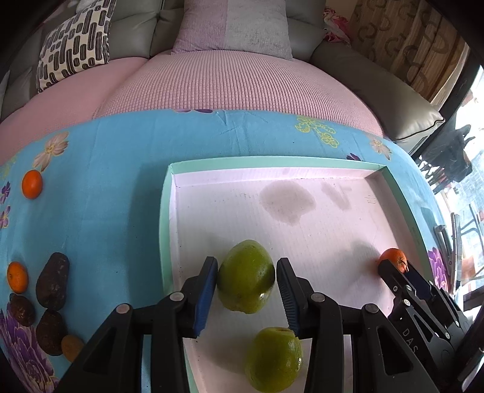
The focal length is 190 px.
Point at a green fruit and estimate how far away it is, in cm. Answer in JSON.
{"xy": [246, 279], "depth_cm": 9.8}
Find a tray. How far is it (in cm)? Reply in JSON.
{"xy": [164, 217], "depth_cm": 12.2}
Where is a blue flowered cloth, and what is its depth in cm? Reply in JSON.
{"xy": [99, 187], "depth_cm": 14.6}
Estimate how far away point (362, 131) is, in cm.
30.4
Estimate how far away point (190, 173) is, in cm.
15.2
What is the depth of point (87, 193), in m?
0.140
